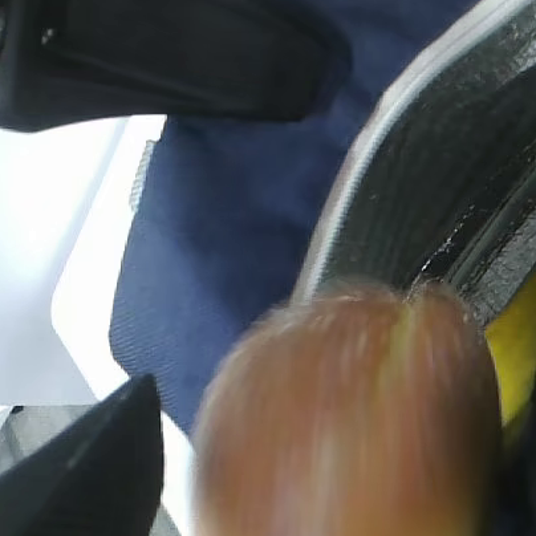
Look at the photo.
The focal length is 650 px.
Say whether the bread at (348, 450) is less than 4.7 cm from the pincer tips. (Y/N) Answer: Y
